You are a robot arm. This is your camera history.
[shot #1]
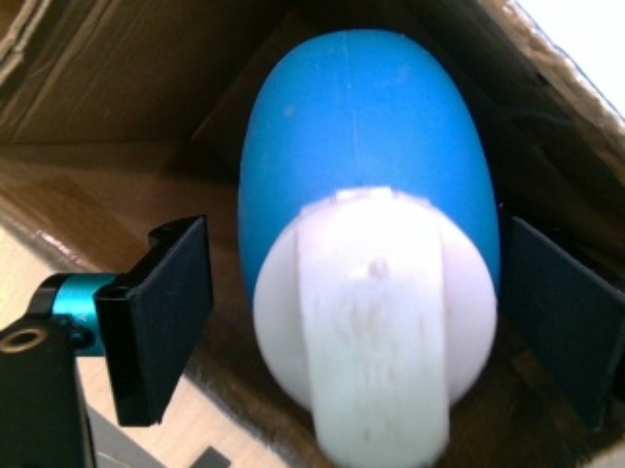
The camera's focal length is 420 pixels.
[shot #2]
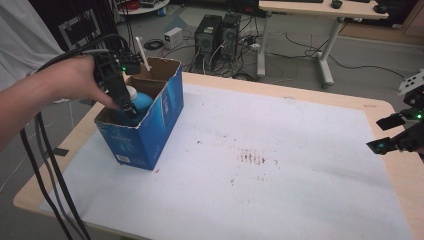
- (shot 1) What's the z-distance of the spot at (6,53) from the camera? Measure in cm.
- about 7.7 cm
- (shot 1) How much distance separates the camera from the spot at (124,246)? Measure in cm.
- about 9.5 cm
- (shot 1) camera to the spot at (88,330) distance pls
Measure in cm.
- about 7.0 cm
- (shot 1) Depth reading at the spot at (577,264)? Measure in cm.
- about 7.5 cm
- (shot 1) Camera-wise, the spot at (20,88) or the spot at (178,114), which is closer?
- the spot at (20,88)
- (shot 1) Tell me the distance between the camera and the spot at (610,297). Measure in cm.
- about 6.7 cm
